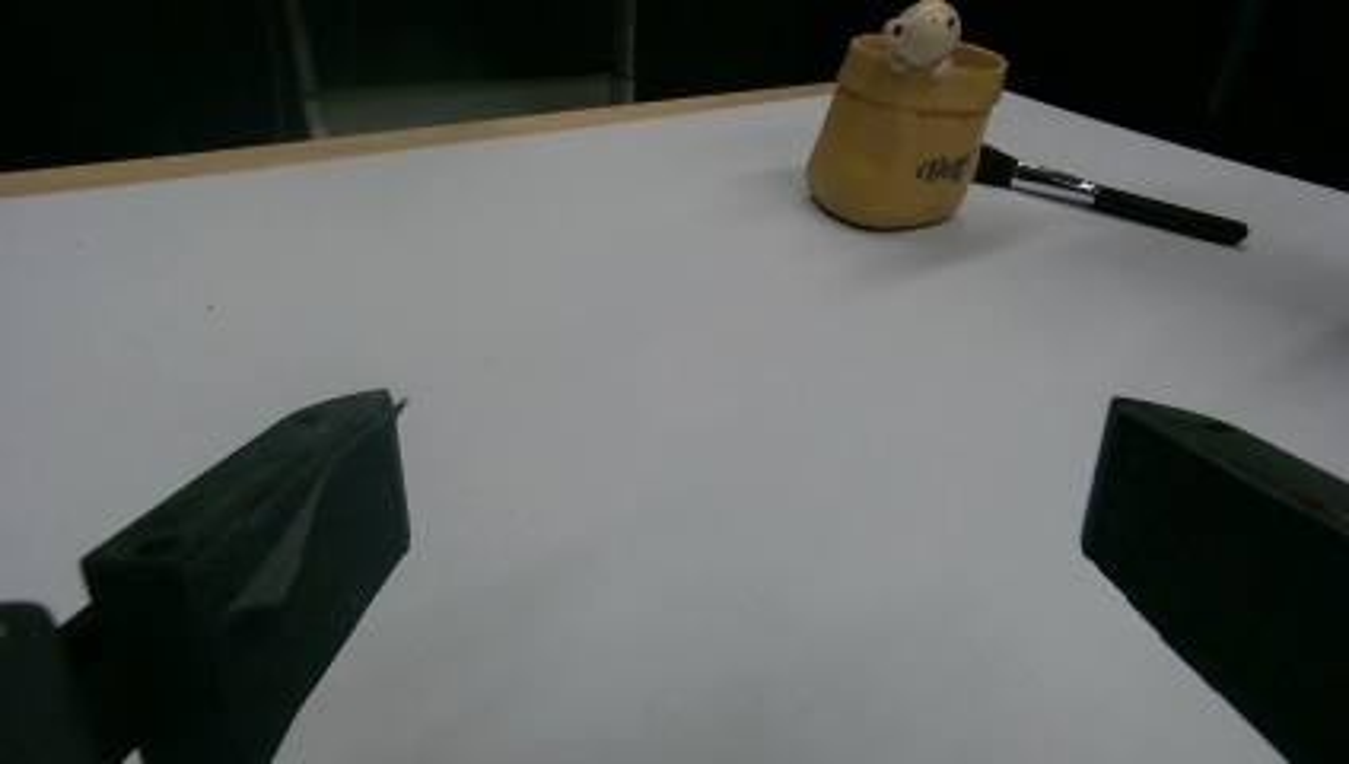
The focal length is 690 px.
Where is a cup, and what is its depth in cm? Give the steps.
Position in the image: (901, 135)
Edge pixels: (836, 91), (980, 141)
Apparent span = √((980 - 836)² + (141 - 91)²) = 152 px
True span ≈ 7.3 cm
Distance = focal length · true span / apparent span = 690 · 7.3 / 152 = 33.1 cm
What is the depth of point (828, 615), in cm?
16.5
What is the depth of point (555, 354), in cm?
24.1
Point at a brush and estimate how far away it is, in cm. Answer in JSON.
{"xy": [1115, 198], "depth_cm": 38.2}
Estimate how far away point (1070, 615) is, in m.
0.17
